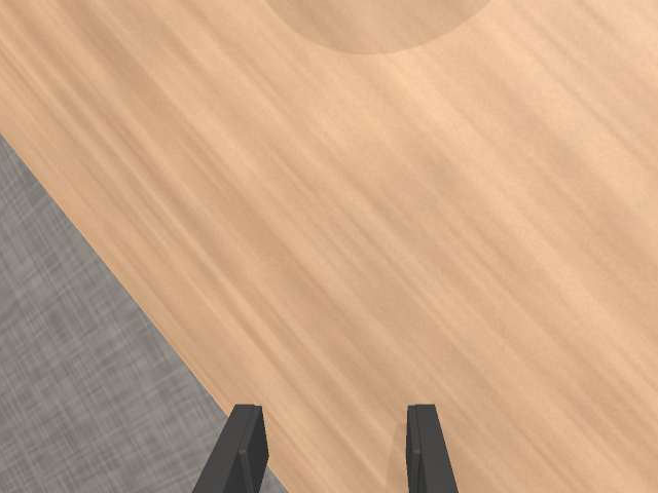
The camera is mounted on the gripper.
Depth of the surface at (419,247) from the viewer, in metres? 0.104 m
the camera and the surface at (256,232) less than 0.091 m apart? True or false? false
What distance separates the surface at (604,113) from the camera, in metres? 0.084 m
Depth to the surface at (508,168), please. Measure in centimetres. 9.4 cm
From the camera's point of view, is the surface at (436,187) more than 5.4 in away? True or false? false
